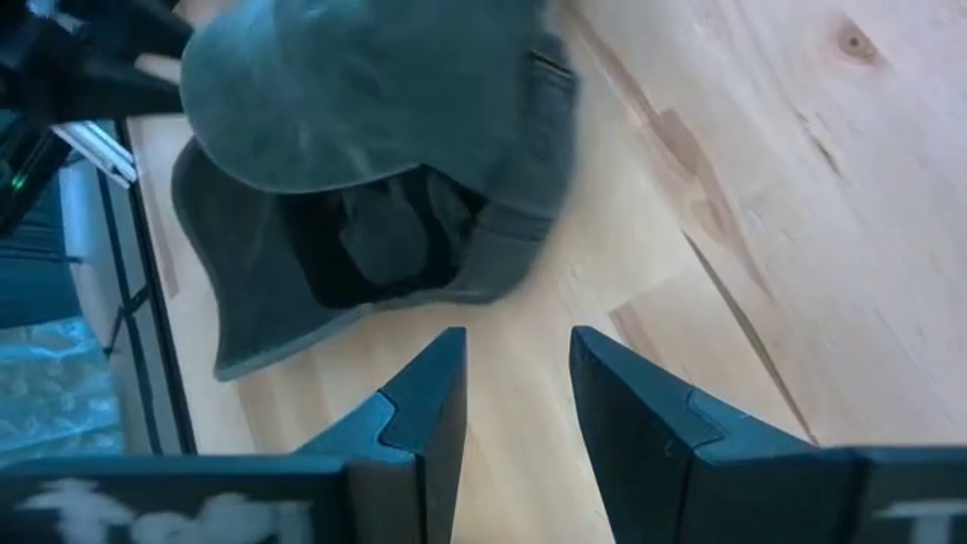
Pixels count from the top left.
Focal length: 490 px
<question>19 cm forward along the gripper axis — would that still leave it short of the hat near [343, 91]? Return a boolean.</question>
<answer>false</answer>
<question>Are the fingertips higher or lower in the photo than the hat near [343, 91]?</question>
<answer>lower</answer>
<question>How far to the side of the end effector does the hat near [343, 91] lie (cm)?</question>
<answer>left: 6.4 cm</answer>
